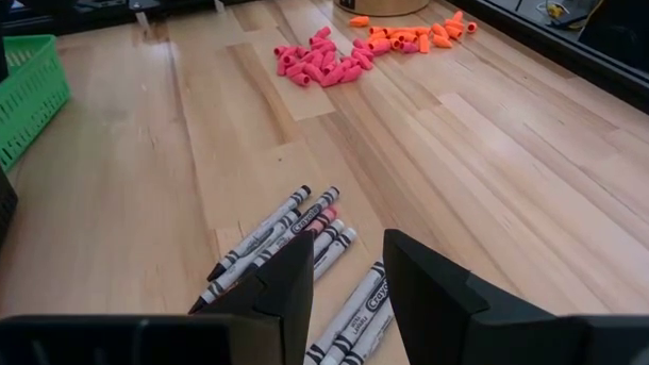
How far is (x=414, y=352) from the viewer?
0.272ft

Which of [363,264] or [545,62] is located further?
[545,62]

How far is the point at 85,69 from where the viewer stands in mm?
390

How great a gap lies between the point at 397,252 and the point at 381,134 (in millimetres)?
218

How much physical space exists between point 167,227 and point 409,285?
0.651 ft

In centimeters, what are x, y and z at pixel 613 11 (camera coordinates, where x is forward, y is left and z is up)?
(175.5, -146.0, 86.6)

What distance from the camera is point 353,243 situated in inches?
8.86

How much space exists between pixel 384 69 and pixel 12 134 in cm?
34.4

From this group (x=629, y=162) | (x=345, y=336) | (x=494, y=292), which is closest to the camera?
(x=494, y=292)

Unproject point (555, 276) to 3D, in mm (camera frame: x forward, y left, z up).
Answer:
(206, -138, -56)

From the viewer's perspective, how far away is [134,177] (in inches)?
10.63

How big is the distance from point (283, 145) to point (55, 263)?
178 millimetres

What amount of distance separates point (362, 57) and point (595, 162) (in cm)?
23.1

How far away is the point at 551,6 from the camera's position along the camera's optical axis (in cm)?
244.1

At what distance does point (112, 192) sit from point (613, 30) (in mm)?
2316

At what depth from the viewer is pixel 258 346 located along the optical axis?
4.3 cm

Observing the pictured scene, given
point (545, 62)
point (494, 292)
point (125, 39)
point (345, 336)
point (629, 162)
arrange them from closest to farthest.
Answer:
point (494, 292)
point (345, 336)
point (629, 162)
point (545, 62)
point (125, 39)

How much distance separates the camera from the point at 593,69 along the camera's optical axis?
0.346 m

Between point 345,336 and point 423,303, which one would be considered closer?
point 423,303

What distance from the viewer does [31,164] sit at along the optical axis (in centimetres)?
28.3

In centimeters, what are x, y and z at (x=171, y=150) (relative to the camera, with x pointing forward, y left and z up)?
(29.1, 13.0, 2.7)

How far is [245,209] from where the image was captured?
0.246 meters

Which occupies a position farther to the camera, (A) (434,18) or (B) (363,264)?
(A) (434,18)
